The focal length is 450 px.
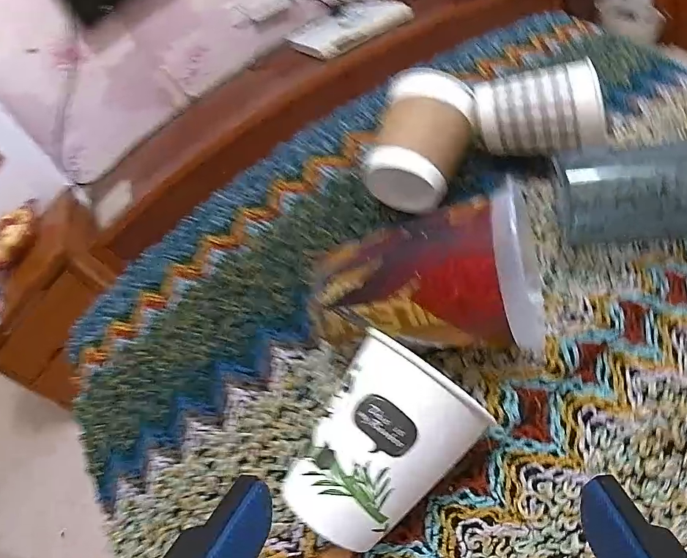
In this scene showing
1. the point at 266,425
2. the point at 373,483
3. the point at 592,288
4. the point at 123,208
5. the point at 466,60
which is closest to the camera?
the point at 373,483

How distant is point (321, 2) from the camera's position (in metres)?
1.387

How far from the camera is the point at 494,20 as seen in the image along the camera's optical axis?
1.255 meters

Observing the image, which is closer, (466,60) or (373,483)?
(373,483)

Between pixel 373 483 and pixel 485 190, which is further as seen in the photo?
pixel 485 190

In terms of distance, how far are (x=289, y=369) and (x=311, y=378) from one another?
0.019 metres

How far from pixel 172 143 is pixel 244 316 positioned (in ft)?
3.767

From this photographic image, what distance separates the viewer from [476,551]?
0.180 m

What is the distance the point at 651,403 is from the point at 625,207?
10.8cm

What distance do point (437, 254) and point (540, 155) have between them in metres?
0.173

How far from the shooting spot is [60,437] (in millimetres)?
1312

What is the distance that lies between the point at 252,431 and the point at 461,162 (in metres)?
0.226

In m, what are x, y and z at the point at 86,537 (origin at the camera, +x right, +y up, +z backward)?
(-0.835, -0.719, -1.050)

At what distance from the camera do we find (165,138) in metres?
1.330

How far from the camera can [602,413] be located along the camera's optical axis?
19.5 cm

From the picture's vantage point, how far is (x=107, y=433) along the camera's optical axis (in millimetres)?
316

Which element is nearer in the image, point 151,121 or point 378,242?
point 378,242

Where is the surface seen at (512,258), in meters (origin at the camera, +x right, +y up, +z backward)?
(0.068, 0.010, -0.175)

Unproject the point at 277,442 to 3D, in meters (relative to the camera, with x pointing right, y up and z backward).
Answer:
(-0.041, -0.095, -0.254)

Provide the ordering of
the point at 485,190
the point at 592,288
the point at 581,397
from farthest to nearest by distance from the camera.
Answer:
1. the point at 485,190
2. the point at 592,288
3. the point at 581,397

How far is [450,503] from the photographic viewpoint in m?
0.198

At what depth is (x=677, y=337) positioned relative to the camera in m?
0.198

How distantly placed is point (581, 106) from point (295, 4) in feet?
4.691
